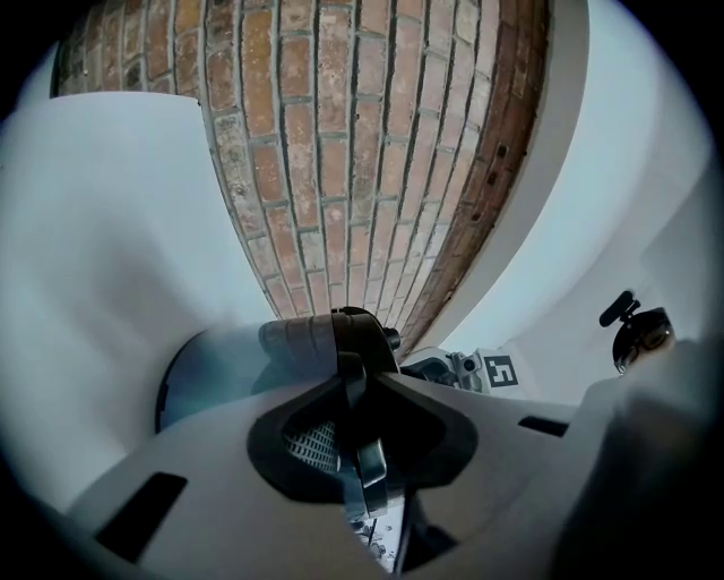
- Find out if pixel 279,151 is farther than 0.1 m from the camera
- yes
- Find out if pixel 379,179 is farther than 0.1 m from the camera
- yes
- Find out if pixel 299,192 is farther than 0.1 m from the camera
- yes
- Find out if pixel 365,257 is farther than 0.19 m from the camera
- yes
- Find out if pixel 463,241 is farther than 0.2 m from the camera
- yes
- Find out if pixel 454,164 is farther than 0.46 m from the camera
- no
- Depth to pixel 222,297, please. [metres] A rough figure will do. Tell me briefly.
- About 0.25 m.
